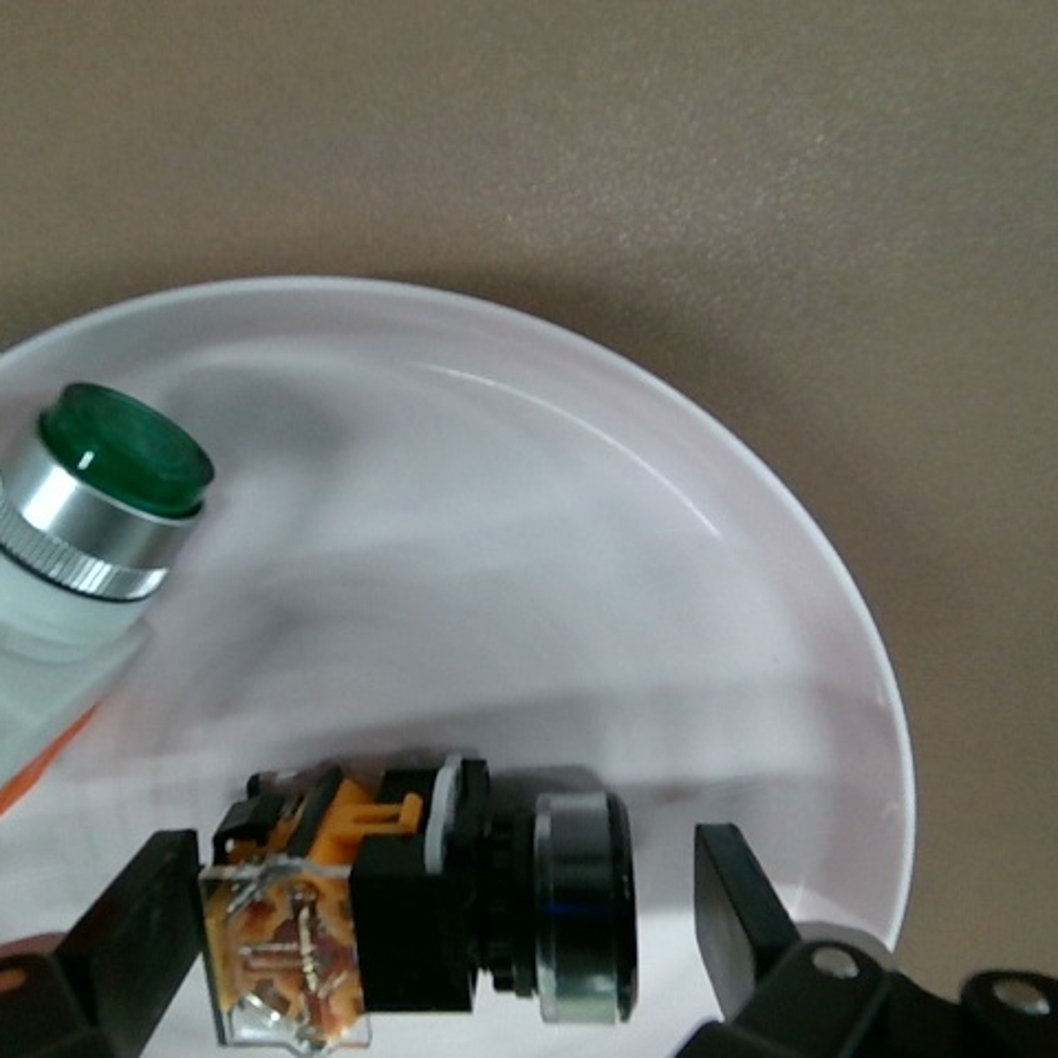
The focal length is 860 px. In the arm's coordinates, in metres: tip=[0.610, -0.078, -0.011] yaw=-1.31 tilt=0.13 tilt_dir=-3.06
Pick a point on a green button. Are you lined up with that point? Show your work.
Green button: pixel (25, 607)
Where the gripper would land: (446, 842)
Error right in the image ≈ -0.052 m
Error up in the image ≈ 0.060 m
Image right, in the arm's axes = (cos(yaw), sin(yaw)) = (cos(-1.31), sin(-1.31)) = (0.258, -0.966)
Image up, in the arm's axes = (-sin(yaw), cos(yaw)) = (0.966, 0.258)
Move = error right × image right + error up × image up = -0.052 × (0.258, -0.966) + 0.060 × (0.966, 0.258) = (0.045, 0.066) m
Goal = tip + move = (0.610, -0.078) + (0.045, 0.066) = (0.655, -0.012) m
Distance to move = √(0.045² + 0.066²) = 0.080 m
Lined up (within 0.02 m)? 0.080 ≥ 0.02, so no
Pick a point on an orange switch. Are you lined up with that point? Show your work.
Orange switch: pixel (422, 895)
Where the gripper would land: (446, 842)
Error right in the image ≈ -0.001 m
Error up in the image ≈ 0.015 m, after correcting for the viewing angle (in raw pixels, the point is below the landing spot)
Image right, in the arm's axes = (cos(yaw), sin(yaw)) = (cos(-1.31), sin(-1.31)) = (0.258, -0.966)
Image up, in the arm's axes = (-sin(yaw), cos(yaw)) = (0.966, 0.258)
Move = error right × image right + error up × image up = -0.001 × (0.258, -0.966) + 0.015 × (0.966, 0.258) = (0.014, 0.005) m
Goal = tip + move = (0.610, -0.078) + (0.014, 0.005) = (0.624, -0.073) m
Distance to move = √(0.014² + 0.005²) = 0.015 m
Lined up (within 0.02 m)? 0.015 < 0.02, so yes
